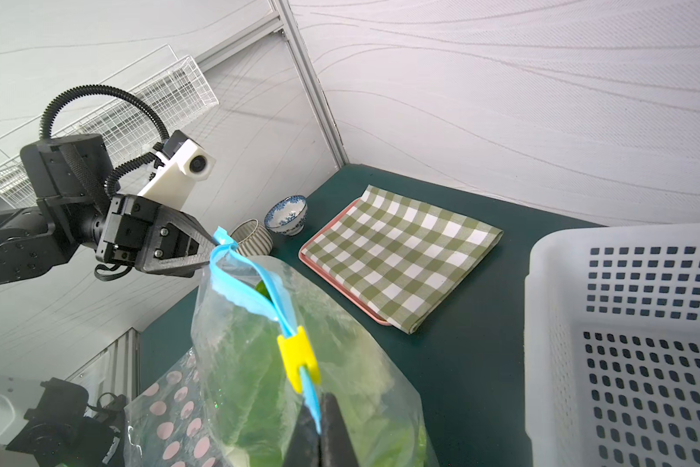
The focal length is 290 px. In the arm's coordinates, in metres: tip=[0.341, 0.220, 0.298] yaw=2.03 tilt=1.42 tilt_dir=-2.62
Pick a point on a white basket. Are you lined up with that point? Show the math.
White basket: at (623, 288)
Spot straight below the gripper: (315, 413)
Error right in the image: about 0.254 m
Error up in the image: about 0.176 m
Image right, in the arm's axes = (cos(yaw), sin(yaw)) = (cos(2.03), sin(2.03)) = (-0.443, 0.896)
Image up, in the arm's axes = (-sin(yaw), cos(yaw)) = (-0.896, -0.443)
Move = error right * image right + error up * image up = 0.254 * (-0.443, 0.896) + 0.176 * (-0.896, -0.443) = (-0.270, 0.150) m
Goal = tip + move = (0.341, 0.220) + (-0.270, 0.150) = (0.071, 0.370) m
Length of the move = sqrt((-0.270)^2 + 0.150^2) = 0.309 m
Lined up (within 0.02 m)? 0.309 >= 0.02, so no
